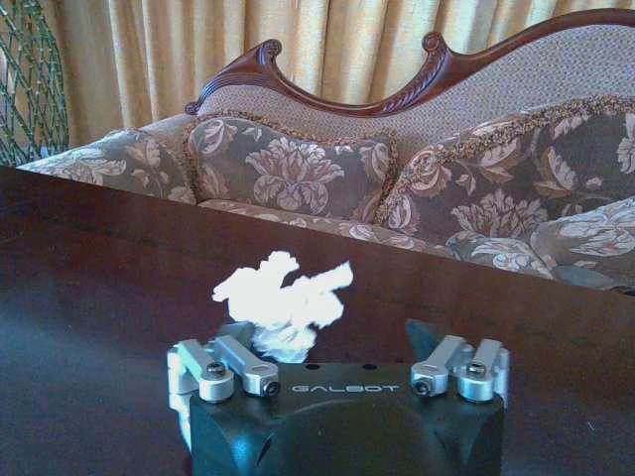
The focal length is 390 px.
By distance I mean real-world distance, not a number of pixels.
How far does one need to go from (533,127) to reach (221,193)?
969mm

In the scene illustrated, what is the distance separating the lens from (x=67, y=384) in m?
0.182

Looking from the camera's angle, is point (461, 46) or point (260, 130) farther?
point (461, 46)

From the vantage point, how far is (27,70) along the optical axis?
4.994 feet

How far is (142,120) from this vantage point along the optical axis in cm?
221.5

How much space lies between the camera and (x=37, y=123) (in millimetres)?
1625

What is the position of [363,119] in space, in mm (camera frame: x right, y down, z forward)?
(182, -441, 1404)

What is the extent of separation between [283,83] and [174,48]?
94.2 cm

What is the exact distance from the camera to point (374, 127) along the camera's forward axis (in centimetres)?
137.7

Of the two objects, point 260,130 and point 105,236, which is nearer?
point 105,236

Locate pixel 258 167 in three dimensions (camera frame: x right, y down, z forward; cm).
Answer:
(-17.9, -24.3, 127.3)

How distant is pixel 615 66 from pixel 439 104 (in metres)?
0.499

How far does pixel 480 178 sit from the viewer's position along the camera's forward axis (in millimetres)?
1126

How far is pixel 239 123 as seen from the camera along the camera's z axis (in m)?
1.288

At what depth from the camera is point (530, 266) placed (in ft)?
2.977

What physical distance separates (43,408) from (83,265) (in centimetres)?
11.4

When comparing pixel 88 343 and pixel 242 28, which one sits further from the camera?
pixel 242 28

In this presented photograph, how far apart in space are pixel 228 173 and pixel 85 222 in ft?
3.285

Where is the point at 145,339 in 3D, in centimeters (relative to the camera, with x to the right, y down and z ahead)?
(-9.1, 5.4, 21.0)

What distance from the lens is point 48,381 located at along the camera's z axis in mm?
182

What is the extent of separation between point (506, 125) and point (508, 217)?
0.266 m

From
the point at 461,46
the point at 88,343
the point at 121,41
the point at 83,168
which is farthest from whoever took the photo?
the point at 121,41

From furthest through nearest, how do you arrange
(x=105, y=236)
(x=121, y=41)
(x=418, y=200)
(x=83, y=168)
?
1. (x=121, y=41)
2. (x=418, y=200)
3. (x=83, y=168)
4. (x=105, y=236)
